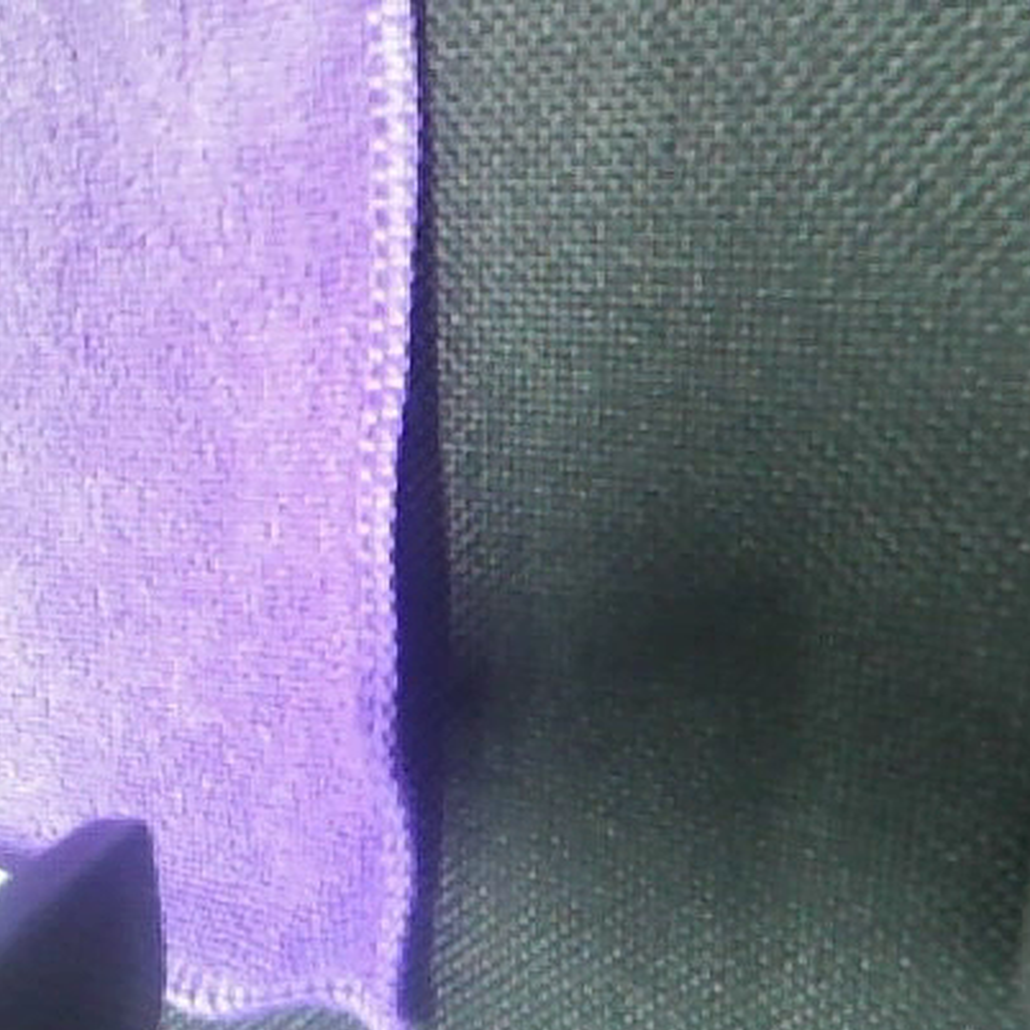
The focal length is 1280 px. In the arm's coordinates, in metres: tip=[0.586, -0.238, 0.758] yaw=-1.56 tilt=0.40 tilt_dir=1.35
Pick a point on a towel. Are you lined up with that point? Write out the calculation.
Towel: at (93, 237)
Where the gripper would land: (639, 841)
Offset right in the image ≈ -0.062 m
Offset up in the image ≈ 0.060 m
Image right, in the arm's axes = (cos(yaw), sin(yaw)) = (cos(-1.56), sin(-1.56)) = (0.011, -1.000)
Image up, in the arm's axes = (-sin(yaw), cos(yaw)) = (1.000, 0.011)
Move = offset right × image right + offset up × image up = -0.062 × (0.011, -1.000) + 0.060 × (1.000, 0.011) = (0.059, 0.063) m
Goal = tip + move = (0.586, -0.238) + (0.059, 0.063) = (0.645, -0.175) m
Length of the move = √(0.059² + 0.063²) = 0.086 m
Lined up (within 0.02 m)? 0.086 ≥ 0.02, so no
